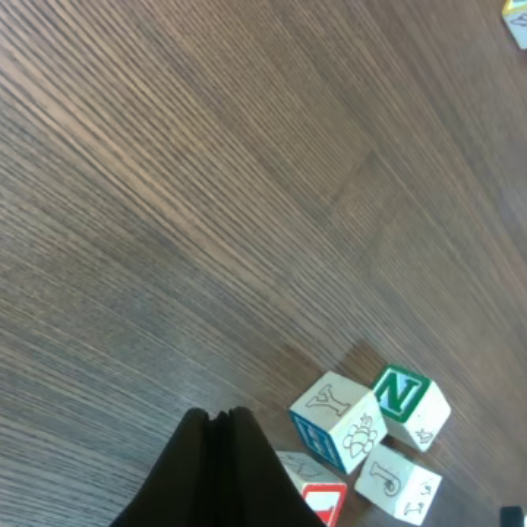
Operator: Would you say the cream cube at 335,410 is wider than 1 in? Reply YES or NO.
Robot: YES.
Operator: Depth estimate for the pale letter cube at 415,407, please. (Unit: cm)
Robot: Depth: 24.1 cm.
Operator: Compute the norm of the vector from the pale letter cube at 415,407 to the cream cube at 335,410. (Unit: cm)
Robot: Best guess: 5.1 cm.
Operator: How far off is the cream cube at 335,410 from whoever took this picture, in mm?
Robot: 218 mm or so.
